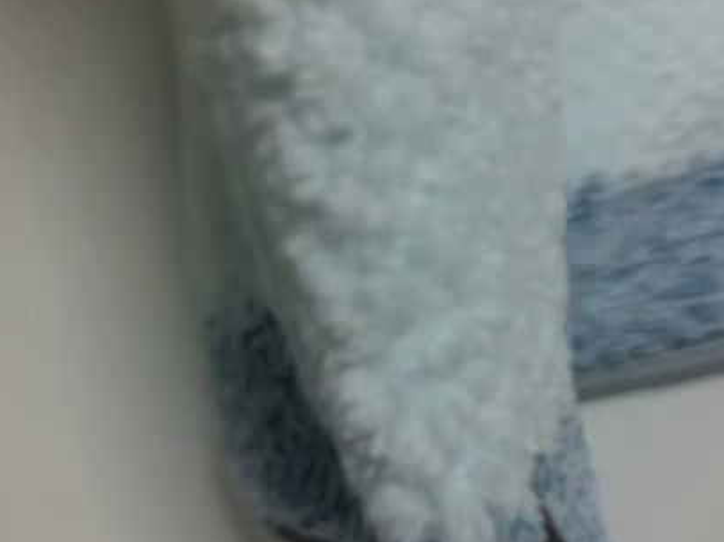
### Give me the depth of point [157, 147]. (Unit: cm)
23.0 cm

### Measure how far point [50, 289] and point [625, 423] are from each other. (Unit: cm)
13.1 cm

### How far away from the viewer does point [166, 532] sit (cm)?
24.3 cm

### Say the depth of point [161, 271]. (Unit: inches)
9.2 in

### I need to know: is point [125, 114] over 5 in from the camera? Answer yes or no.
Yes

